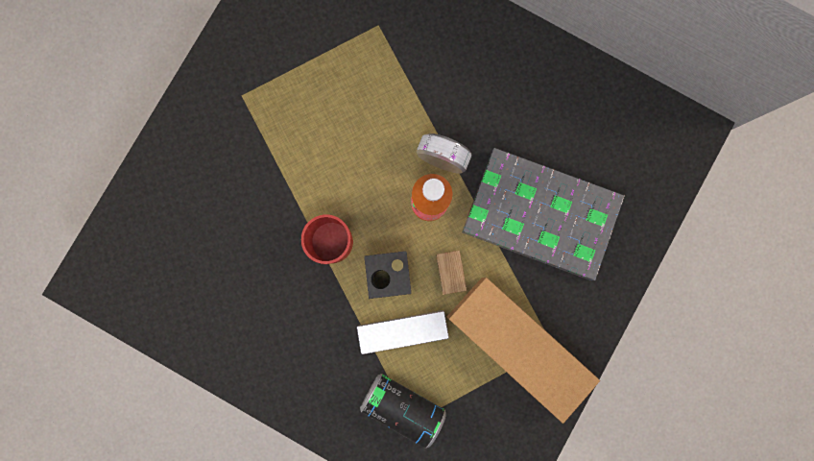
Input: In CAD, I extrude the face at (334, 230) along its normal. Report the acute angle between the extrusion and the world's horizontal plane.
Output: Approximately 90°.
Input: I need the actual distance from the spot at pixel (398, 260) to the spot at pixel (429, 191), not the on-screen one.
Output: Approximately 5.1 inches.
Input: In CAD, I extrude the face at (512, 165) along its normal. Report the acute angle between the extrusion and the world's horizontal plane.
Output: Approximately 90°.
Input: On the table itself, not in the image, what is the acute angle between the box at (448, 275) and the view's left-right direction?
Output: Approximately 80°.
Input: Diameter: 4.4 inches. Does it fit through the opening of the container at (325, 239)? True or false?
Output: False.
